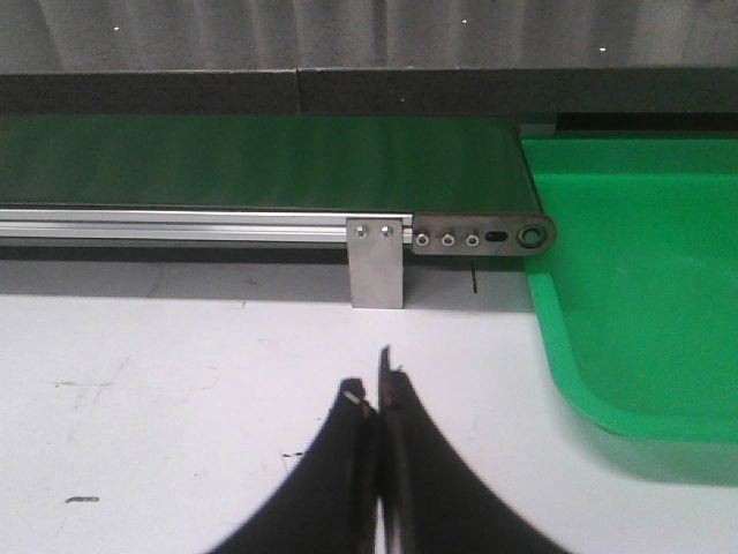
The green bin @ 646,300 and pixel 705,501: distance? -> 5.6 inches
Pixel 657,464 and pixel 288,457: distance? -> 7.0 inches
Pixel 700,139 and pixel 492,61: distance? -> 7.4 inches
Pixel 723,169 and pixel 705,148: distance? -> 1.0 inches
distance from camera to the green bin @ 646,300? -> 14.5 inches
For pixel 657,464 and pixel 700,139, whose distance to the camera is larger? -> Pixel 700,139
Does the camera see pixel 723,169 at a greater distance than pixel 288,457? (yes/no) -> Yes
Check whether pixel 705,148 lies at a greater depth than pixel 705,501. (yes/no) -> Yes
